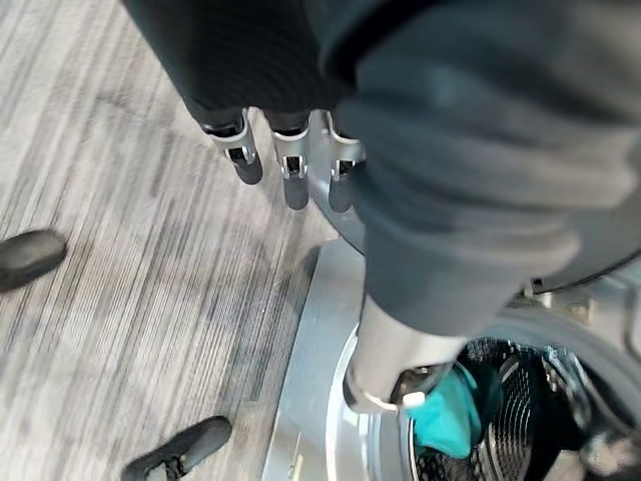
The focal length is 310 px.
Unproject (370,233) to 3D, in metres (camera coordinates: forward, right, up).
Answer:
(0.073, 0.010, 0.006)

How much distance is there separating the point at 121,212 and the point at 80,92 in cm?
18.7

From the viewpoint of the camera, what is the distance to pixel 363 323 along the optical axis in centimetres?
9.3

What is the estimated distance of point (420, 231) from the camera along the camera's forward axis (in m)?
0.064

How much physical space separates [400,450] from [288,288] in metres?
0.341

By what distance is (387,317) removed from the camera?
8.2cm

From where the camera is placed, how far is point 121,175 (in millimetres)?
496

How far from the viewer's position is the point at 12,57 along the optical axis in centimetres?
43.2

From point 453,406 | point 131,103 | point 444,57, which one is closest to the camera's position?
point 444,57

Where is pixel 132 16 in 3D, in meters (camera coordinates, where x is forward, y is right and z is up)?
(0.064, -0.040, 0.050)

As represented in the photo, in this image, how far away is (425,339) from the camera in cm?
8.1

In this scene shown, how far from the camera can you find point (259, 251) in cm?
60.0

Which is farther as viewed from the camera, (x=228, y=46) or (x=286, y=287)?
(x=286, y=287)

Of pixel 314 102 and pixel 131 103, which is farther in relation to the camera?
pixel 131 103

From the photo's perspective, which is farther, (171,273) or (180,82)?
(171,273)

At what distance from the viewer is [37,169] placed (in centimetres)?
45.2

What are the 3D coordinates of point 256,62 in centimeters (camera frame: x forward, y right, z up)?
(6.7, -1.5, 4.2)

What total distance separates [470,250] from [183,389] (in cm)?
60.0

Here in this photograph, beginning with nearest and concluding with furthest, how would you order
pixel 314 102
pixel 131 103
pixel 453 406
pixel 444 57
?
pixel 444 57, pixel 314 102, pixel 453 406, pixel 131 103

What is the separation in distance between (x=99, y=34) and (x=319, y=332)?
0.587 m

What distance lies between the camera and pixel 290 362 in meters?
0.586

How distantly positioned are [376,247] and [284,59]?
0.045 meters

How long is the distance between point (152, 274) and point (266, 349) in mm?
247
